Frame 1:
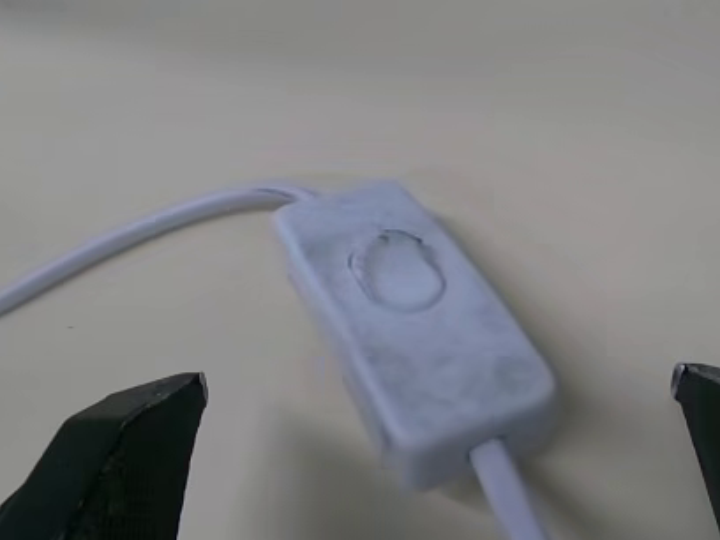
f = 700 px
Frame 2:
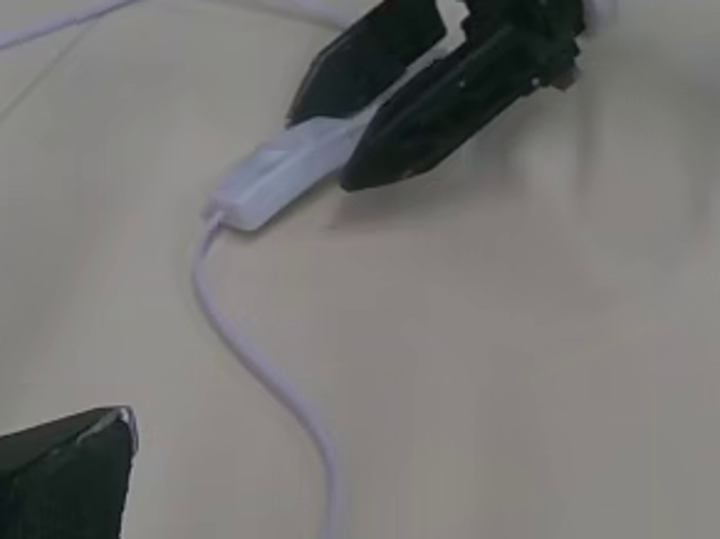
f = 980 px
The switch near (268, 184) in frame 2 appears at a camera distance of 34 cm.
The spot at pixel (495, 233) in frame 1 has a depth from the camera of 14 cm.
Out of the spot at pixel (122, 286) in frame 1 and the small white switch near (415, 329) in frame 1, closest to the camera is the small white switch near (415, 329) in frame 1.
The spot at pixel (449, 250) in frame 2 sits 34 cm from the camera.
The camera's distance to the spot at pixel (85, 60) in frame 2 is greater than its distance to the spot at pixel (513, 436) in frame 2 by 15 cm.
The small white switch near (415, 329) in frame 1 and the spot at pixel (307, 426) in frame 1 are 3 cm apart.
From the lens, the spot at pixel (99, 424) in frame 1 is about 7 cm away.
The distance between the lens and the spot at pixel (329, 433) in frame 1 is 12 cm.
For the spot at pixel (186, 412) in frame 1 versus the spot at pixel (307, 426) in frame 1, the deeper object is the spot at pixel (307, 426) in frame 1.
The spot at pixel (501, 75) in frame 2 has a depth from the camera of 32 cm.
